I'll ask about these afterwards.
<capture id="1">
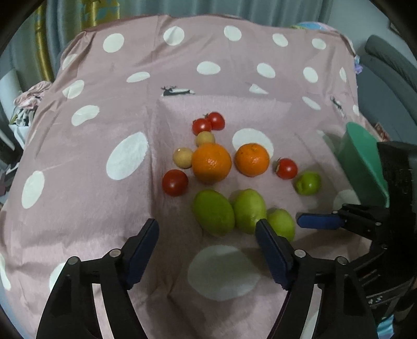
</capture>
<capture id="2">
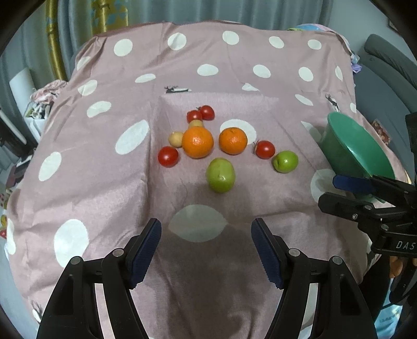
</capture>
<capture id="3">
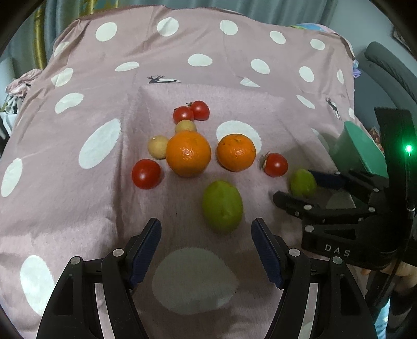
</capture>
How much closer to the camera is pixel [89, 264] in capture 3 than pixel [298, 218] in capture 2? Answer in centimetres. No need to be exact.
9 cm.
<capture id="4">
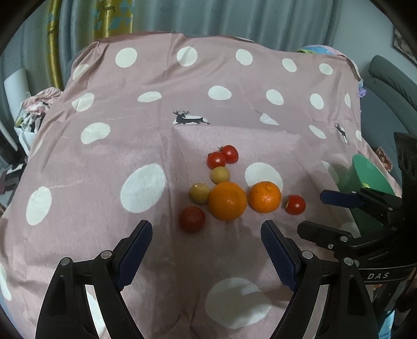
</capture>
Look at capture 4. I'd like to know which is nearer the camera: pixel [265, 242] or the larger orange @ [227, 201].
Pixel [265, 242].
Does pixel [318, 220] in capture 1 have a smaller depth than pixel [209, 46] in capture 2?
Yes.
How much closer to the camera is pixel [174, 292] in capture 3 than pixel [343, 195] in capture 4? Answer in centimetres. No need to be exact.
5 cm.
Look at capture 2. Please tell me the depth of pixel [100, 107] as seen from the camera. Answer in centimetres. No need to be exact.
30 cm.
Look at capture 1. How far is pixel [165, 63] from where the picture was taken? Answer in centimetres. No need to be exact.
38 cm.
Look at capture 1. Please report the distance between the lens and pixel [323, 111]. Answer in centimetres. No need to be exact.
36 cm.
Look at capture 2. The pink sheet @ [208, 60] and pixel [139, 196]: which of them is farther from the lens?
The pink sheet @ [208, 60].
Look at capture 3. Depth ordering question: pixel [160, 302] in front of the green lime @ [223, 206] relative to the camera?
Yes.
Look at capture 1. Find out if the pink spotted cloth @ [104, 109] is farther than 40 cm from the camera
No.
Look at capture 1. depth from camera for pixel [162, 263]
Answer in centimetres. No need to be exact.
12 cm.
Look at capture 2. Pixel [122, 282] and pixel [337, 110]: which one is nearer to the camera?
Pixel [122, 282].
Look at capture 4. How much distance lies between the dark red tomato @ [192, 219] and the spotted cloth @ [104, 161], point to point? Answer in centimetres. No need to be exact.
17 cm.
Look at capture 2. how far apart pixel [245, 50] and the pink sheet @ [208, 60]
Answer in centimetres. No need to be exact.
15 cm.
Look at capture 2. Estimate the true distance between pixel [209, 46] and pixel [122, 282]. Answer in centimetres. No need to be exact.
63 cm.
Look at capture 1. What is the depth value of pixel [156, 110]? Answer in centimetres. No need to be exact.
22 cm.
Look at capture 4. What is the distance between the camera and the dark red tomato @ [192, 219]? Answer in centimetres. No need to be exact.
17 cm.
